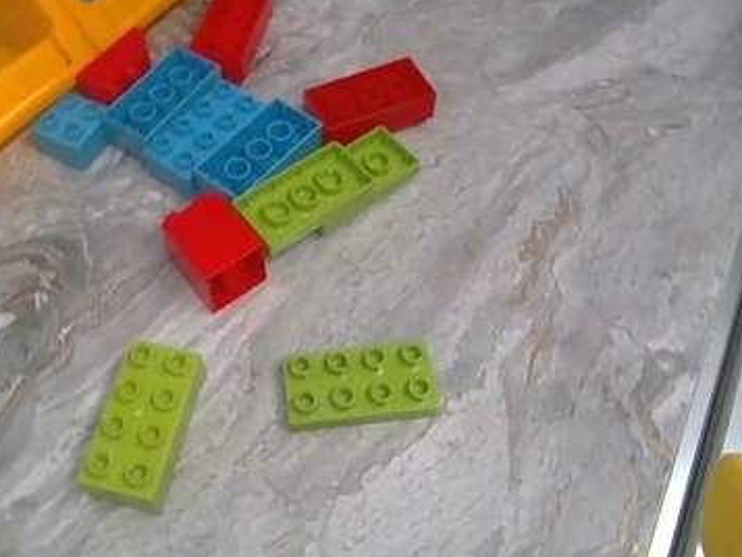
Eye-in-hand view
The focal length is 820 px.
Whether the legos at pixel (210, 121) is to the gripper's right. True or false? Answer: False
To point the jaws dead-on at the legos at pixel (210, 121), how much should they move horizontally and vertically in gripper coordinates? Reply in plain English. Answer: To center the legos at pixel (210, 121) on the tool axis, the gripper moves 42 mm left and 78 mm down.
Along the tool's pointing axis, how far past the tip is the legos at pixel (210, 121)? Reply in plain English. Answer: The remaining forward travel before the fingers are even with the legos at pixel (210, 121) is 332 mm.
